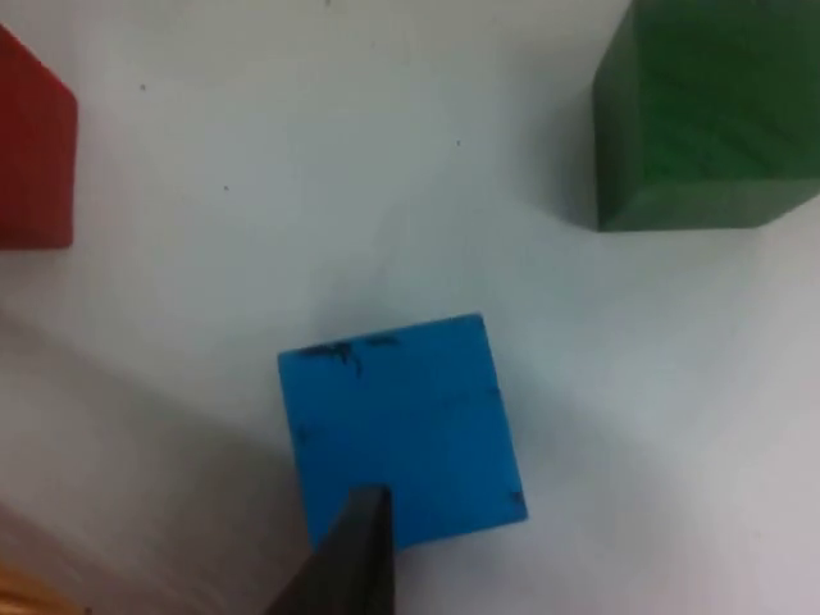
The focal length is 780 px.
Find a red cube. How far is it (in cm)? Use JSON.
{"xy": [32, 146], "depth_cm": 21.5}
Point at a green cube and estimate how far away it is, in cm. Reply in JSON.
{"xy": [698, 115], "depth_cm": 18.5}
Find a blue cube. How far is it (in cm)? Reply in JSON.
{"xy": [400, 429], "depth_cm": 17.5}
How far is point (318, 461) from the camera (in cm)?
17.5
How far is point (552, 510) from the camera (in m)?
0.220
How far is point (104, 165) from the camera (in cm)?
23.8
